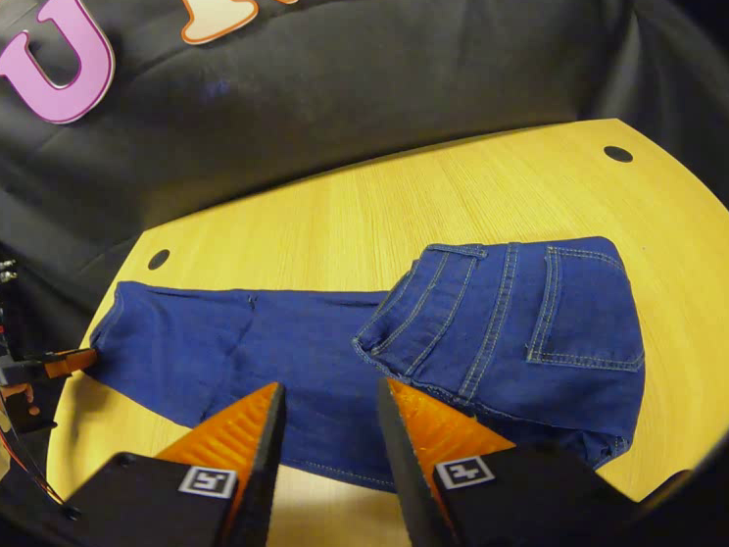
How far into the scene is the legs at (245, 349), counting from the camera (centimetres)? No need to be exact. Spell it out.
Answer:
Thirty-three centimetres
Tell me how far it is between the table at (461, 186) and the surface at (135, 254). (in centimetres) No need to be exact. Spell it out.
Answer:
Sixty-eight centimetres
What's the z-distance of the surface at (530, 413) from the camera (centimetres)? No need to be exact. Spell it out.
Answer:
Nineteen centimetres
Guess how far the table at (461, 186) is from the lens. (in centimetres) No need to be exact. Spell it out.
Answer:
Forty-two centimetres
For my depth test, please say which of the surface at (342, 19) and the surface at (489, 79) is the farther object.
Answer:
The surface at (489, 79)
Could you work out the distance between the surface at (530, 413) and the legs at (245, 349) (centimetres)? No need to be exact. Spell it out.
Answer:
Thirty centimetres
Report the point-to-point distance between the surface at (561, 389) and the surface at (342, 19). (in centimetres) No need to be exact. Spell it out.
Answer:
Fifty-five centimetres
